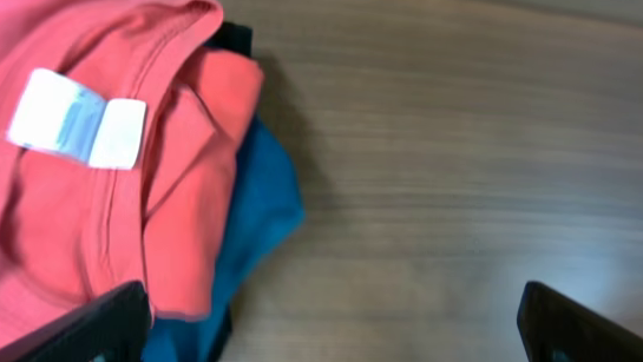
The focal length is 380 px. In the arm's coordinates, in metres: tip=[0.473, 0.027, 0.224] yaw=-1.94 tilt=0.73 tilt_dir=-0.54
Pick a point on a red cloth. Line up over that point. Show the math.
Red cloth: pixel (72, 229)
Going straight down, the gripper lands at: (292, 276)
Error right in the image ≈ -0.113 m
Error up in the image ≈ 0.025 m
Image right, in the arm's axes = (cos(yaw), sin(yaw)) = (cos(-1.94), sin(-1.94)) = (-0.361, -0.933)
Image up, in the arm's axes = (-sin(yaw), cos(yaw)) = (0.933, -0.361)
Move = error right * image right + error up * image up = -0.113 * (-0.361, -0.933) + 0.025 * (0.933, -0.361) = (0.064, 0.096) m
Target = tip + move = (0.473, 0.027) + (0.064, 0.096) = (0.537, 0.123) m
Length of the move = sqrt(0.064^2 + 0.096^2) = 0.115 m
Lined up to begin with (within 0.02 m)? 0.115 >= 0.02, so no
